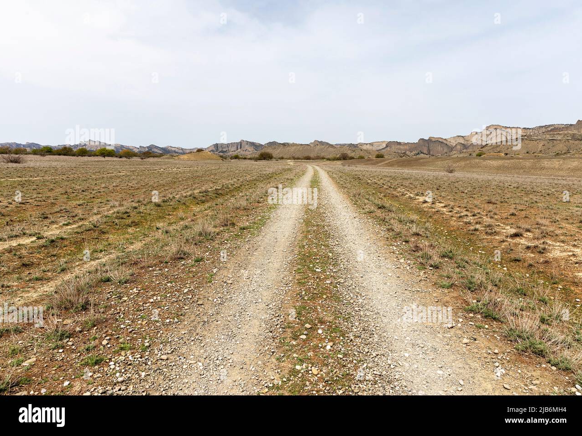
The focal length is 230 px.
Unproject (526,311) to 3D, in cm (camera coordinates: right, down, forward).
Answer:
(617, 245, 609)

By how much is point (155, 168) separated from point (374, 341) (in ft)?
259

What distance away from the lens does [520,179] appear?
151ft

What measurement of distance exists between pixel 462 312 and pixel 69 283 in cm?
1100

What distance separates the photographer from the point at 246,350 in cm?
476

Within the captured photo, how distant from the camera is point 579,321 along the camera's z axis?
580 centimetres

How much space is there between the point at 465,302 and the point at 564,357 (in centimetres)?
215

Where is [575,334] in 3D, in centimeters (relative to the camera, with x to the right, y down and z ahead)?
(635, 260, 517)

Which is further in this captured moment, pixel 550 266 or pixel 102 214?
pixel 102 214

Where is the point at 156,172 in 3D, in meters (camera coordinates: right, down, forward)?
(-30.40, -10.28, 53.14)

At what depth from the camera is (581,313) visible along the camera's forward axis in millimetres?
6264

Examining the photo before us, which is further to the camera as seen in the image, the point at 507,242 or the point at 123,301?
the point at 507,242

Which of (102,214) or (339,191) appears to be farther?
(339,191)

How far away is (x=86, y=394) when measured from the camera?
3733mm

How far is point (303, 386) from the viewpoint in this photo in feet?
12.9

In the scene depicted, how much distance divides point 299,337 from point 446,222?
47.5 ft

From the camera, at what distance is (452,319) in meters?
5.69

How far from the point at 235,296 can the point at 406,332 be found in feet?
14.6

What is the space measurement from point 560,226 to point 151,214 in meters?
26.0

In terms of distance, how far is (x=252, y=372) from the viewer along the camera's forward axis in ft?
13.8

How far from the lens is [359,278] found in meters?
7.76

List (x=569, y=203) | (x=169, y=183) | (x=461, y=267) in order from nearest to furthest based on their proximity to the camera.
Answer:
(x=461, y=267) → (x=569, y=203) → (x=169, y=183)

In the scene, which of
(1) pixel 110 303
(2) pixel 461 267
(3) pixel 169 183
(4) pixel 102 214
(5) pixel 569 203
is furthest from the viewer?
(3) pixel 169 183
